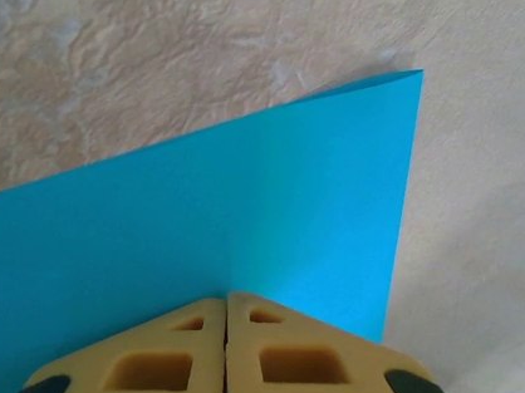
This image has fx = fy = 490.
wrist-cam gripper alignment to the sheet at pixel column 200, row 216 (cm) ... left: 0.4, then up: 2.5
